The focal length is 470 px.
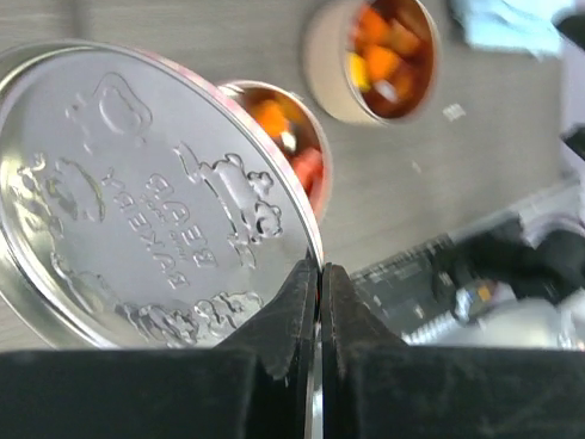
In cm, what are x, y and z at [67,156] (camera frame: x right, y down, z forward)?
(-7.3, -2.1, 15.7)

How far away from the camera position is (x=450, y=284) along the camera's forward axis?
1.954 ft

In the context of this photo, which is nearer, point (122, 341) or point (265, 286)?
point (265, 286)

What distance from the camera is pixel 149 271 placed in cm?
17.0

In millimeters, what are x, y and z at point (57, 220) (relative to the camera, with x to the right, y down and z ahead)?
(-84, 0, 173)

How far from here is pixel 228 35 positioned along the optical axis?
1.240 feet

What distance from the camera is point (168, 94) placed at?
5.26 inches

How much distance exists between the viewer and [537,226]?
714mm

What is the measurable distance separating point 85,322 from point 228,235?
0.083 m

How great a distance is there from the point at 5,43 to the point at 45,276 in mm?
189

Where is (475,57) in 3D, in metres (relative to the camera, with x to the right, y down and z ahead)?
(0.227, -0.201, 0.564)

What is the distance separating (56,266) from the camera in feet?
0.604

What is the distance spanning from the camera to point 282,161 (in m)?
0.132

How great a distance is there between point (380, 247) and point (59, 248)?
1.269 ft

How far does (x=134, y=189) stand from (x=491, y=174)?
0.569 m

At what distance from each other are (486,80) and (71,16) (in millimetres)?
480

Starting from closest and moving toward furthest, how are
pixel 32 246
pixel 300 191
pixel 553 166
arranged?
pixel 300 191 < pixel 32 246 < pixel 553 166

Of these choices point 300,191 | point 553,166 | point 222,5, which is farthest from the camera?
point 553,166

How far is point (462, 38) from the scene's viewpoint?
54.4 cm

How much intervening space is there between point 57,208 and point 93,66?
58 millimetres

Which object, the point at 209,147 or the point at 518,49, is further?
the point at 518,49

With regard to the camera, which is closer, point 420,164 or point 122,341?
point 122,341

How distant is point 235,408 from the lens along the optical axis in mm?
34
